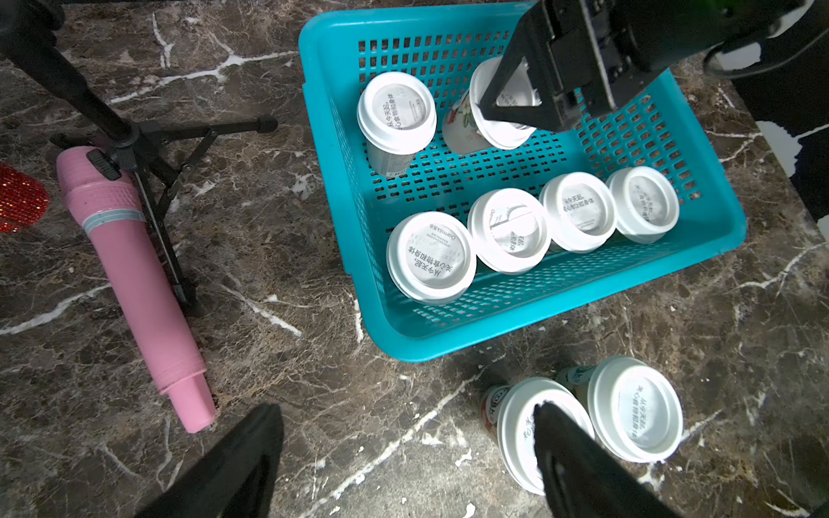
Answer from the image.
Operator: If the aim is to nudge the cup so it ends up nearer the pink slim bottle at (102, 202), should the gripper contact the cup on its right or left side from the camera's perspective?
A) left
B) right
Robot: B
Operator: If objects were handed over in order from the top of the image to the bottom, which of the cup or the pink slim bottle at (102, 202) would be handed over first?
A) the cup
B) the pink slim bottle
Robot: A
Operator: Suppose I flip the picture like a mirror. Where does the cup land relative to the pink slim bottle at (102, 202): left or right?
A) right
B) left
Robot: B
